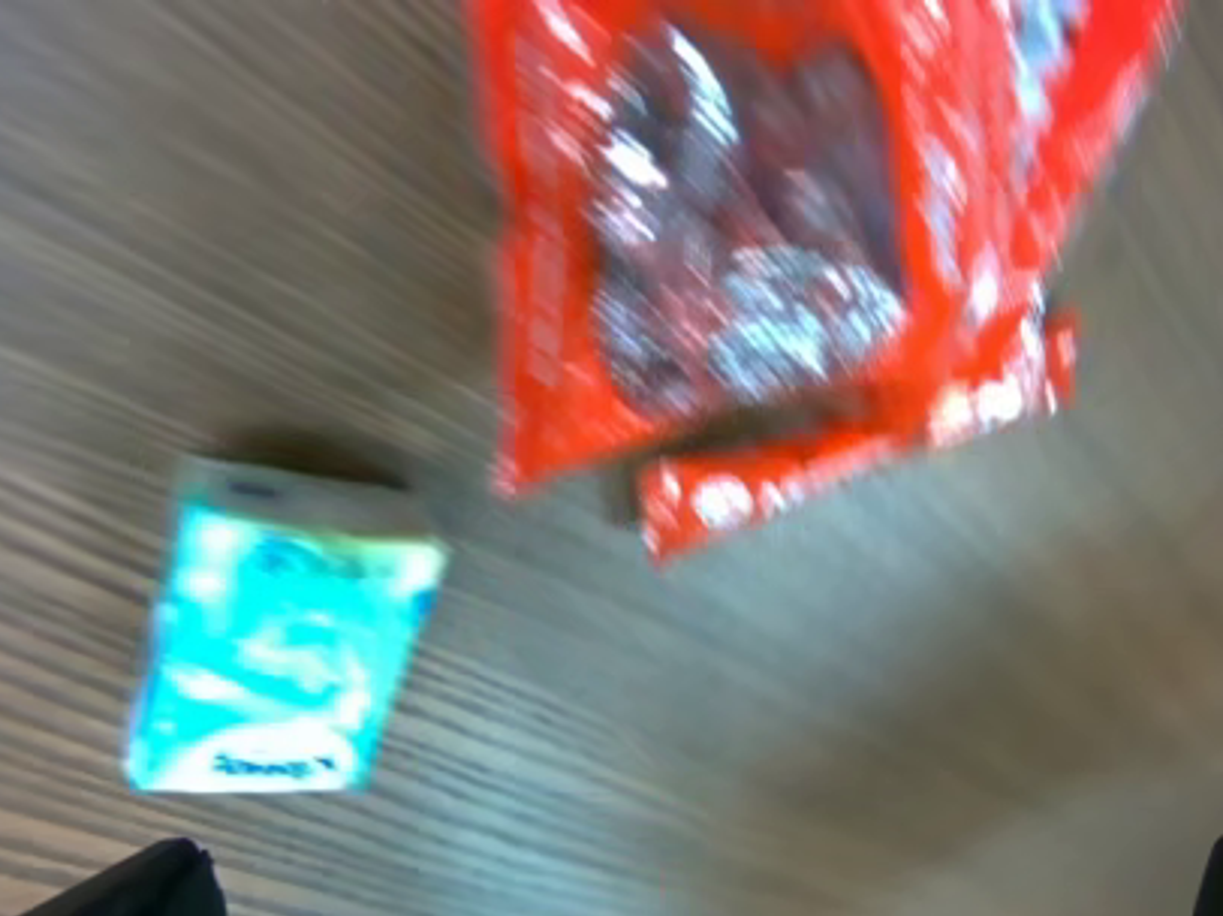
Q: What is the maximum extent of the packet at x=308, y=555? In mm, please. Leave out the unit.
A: 74
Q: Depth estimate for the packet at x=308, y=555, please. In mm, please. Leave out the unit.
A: 201
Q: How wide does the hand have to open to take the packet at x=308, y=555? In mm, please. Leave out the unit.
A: 51
